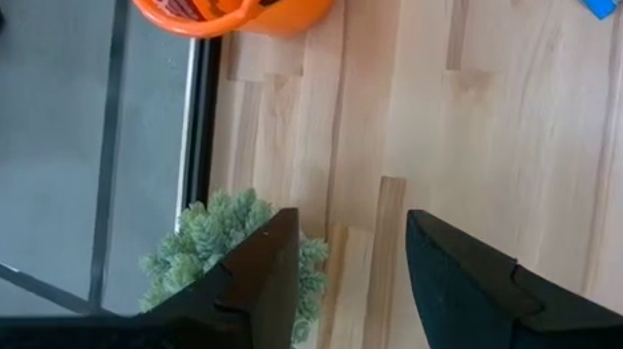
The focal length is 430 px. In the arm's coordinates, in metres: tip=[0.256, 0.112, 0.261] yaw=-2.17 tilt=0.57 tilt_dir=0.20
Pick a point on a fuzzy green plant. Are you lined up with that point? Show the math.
Fuzzy green plant: at (214, 226)
Where the gripper would land: (467, 186)
Gap right in the picture ≈ -0.160 m
Gap up in the picture ≈ -0.026 m
Picture right, in the arm's axes = (cos(yaw), sin(yaw)) = (cos(-2.17), sin(-2.17)) = (-0.564, -0.826)
Picture up, in the arm's axes = (-sin(yaw), cos(yaw)) = (0.826, -0.564)
Move = gap right * picture right + gap up * picture up = -0.160 * (-0.564, -0.826) + (-0.026) * (0.826, -0.564) = (0.069, 0.147) m
Target = tip + move = (0.256, 0.112) + (0.069, 0.147) = (0.325, 0.259) m
Length of the move = sqrt(0.069^2 + 0.147^2) = 0.162 m
Lined up (within 0.02 m)? 0.162 >= 0.02, so no
